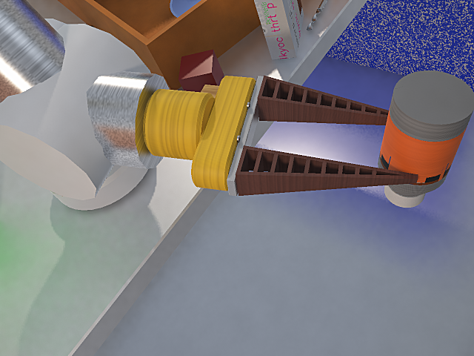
Tell me: pixel (398, 107) or pixel (189, 0), which is nearer the camera? Answer: pixel (398, 107)
Tell me: pixel (85, 336) or the bottle at (424, 132), which is nearer the camera? Answer: bottle at (424, 132)
Tell me: the block at (200, 71) or pixel (312, 90), which is nearer the camera? Answer: pixel (312, 90)
Tell me: pixel (172, 50) or pixel (132, 12), which is nearer the camera? Answer: pixel (172, 50)
What is the distance between the bottle at (424, 132) and the block at (200, 71), measured point to point in inches? Answer: 12.0
Check whether the distance from the camera to pixel (49, 162) is below 6.7 inches. (Y/N) Answer: N
How far is pixel (189, 0) away from pixel (172, 50) in inches? Answer: 6.4
